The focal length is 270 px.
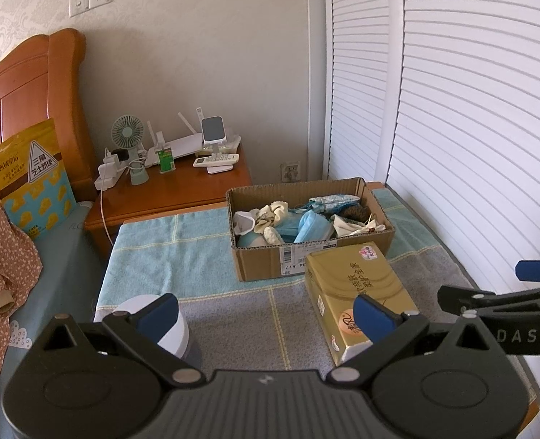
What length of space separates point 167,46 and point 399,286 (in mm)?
951

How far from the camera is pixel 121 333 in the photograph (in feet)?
0.236

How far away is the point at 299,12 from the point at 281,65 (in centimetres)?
22.2

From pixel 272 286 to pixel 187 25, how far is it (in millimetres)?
877

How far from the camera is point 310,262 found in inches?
12.41

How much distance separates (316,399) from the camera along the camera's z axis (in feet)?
0.162

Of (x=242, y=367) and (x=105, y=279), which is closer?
(x=242, y=367)

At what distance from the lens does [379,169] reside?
23.72 inches

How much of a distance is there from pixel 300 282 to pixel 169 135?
0.798 meters

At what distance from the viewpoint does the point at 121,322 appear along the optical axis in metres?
0.080

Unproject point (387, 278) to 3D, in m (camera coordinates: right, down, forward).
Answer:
(0.134, 0.066, 0.282)

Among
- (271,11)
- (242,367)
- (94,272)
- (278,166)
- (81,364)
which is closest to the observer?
(81,364)

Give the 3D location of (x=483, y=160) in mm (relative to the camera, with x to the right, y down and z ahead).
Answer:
(316, -92, 298)

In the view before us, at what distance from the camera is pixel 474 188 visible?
0.328 m

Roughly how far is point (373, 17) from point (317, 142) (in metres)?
0.586

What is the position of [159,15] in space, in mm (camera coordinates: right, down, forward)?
(-366, -698, 661)

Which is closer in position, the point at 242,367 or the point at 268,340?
the point at 242,367

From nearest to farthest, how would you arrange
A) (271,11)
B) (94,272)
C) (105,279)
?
(105,279) < (94,272) < (271,11)

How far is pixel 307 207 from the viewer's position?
1.392ft

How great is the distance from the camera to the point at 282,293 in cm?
35.0

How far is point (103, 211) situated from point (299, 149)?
0.765 m

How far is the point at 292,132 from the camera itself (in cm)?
102.1

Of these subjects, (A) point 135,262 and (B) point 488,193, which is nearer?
(B) point 488,193
